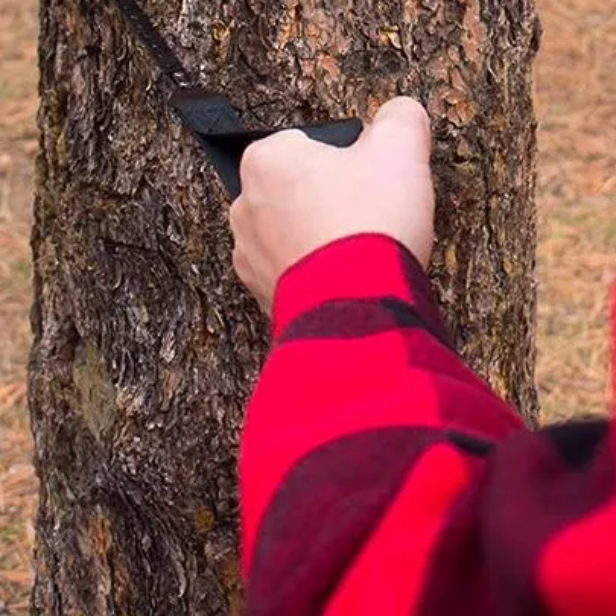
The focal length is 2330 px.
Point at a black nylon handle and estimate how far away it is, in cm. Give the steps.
Pixel: (238, 139)
Edge pixels: (184, 123), (353, 143)
Size in the image = sqrt((353 - 184)^2 + (143 - 123)^2) = 170 px
True size ≈ 9.0 cm
Distance = focal length * true size / size in the image = 2330 * 9.0 / 170 = 123.4 cm
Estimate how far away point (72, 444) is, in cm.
160.3
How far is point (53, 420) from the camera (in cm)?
161.4
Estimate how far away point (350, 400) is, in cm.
99.8
